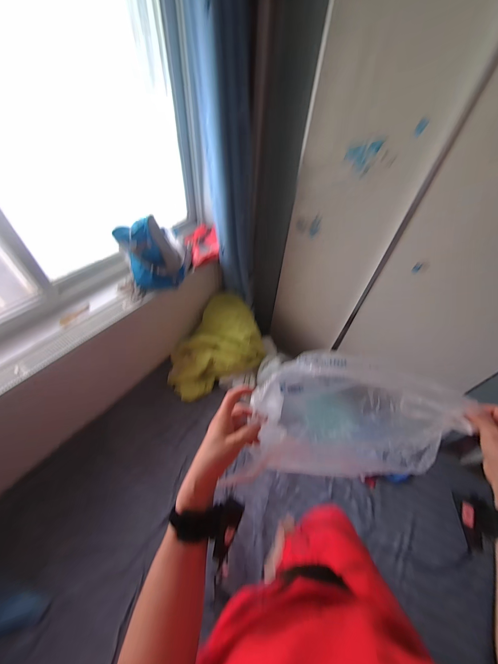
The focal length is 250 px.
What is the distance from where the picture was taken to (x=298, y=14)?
3.035 feet

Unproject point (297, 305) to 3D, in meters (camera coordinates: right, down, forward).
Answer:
(0.323, -0.178, 1.653)

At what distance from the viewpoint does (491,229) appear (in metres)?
0.883

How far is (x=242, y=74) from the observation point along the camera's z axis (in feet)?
2.926

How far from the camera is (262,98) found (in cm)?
104.7

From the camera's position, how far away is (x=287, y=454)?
68.6 centimetres

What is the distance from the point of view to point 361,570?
532 mm

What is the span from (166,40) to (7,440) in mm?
1707

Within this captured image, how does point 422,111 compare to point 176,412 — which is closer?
point 176,412

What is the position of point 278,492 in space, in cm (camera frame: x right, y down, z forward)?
(14.0, 75.7, 117.3)

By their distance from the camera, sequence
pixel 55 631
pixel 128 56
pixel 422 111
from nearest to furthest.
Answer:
pixel 55 631, pixel 128 56, pixel 422 111

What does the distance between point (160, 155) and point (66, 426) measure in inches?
57.27

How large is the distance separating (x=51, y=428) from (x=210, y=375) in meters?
0.752

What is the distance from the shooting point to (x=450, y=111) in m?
0.804

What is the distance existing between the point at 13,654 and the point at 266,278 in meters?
2.155

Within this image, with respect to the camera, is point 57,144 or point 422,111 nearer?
point 57,144

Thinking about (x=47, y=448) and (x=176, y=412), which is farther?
(x=176, y=412)

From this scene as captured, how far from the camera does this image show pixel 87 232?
3.971 ft

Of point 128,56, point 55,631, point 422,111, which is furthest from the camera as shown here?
point 422,111

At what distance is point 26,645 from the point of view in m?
0.835

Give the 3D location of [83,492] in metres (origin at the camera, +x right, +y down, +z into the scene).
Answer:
(-0.742, 0.717, 1.111)

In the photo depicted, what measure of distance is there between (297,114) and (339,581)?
1.683 m

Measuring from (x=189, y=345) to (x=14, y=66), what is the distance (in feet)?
4.172
